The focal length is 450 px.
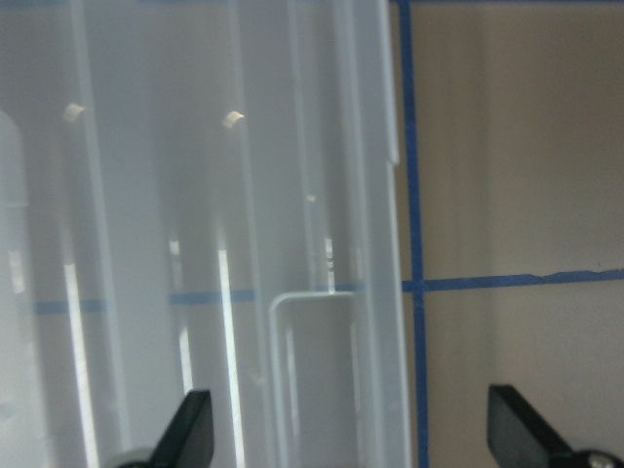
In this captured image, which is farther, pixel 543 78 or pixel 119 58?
pixel 543 78

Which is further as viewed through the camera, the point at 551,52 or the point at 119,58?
the point at 551,52

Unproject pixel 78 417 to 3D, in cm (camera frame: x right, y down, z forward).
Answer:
(-19.4, 15.1, 37.2)

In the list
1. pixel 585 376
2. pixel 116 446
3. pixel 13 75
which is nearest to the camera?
pixel 13 75

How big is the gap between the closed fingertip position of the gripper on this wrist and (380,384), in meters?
0.055

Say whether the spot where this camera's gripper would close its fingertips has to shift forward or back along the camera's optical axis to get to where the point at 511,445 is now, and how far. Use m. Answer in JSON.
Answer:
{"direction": "back", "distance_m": 0.032}

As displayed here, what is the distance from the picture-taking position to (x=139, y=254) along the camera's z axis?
367mm

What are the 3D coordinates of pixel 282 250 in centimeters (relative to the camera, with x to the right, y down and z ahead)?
(-2.6, 1.3, 37.7)

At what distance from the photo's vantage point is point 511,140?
38.7cm

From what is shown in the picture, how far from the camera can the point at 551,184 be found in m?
0.393

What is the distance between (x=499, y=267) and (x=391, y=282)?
0.227 meters

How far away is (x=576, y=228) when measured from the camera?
0.398m

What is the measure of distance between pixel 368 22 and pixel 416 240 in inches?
9.12

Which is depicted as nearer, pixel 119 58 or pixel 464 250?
pixel 119 58

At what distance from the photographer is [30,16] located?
34.7cm

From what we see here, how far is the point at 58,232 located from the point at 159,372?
140mm

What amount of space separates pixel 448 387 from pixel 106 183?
334 mm

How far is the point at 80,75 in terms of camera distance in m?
0.353

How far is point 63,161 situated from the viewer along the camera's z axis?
1.172ft

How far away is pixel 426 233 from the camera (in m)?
0.387

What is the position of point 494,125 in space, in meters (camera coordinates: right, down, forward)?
(0.154, -0.092, 0.385)

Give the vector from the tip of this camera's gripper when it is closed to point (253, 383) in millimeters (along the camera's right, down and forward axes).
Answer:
(-63, 69, 223)

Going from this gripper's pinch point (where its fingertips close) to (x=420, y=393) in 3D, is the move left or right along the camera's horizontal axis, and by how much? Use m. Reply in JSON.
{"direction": "right", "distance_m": 0.081}

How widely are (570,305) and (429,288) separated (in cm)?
13.0

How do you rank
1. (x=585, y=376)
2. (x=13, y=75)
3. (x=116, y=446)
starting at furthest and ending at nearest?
(x=585, y=376)
(x=116, y=446)
(x=13, y=75)

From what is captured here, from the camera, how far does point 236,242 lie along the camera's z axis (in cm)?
37.4

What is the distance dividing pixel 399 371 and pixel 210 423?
0.271ft
